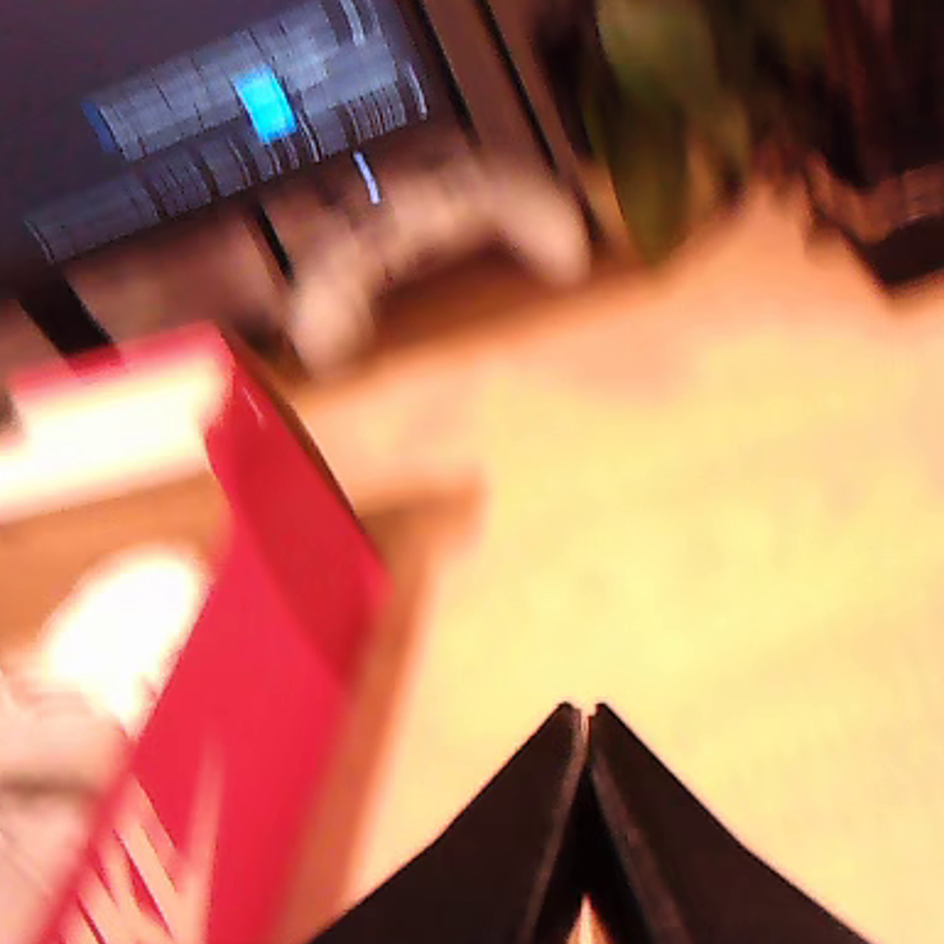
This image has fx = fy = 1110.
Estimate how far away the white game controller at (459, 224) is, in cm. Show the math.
Actual span: about 13.9 cm
Edge pixels: (295, 282), (559, 189)
Apparent span = sqrt((559 - 295)^2 + (282 - 189)^2) = 280 px
Distance = focal length * actual span / apparent span = 1110 * 13.9 / 280 = 55.1 cm
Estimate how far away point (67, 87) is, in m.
0.409
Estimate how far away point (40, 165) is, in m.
0.428
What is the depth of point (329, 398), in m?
0.543
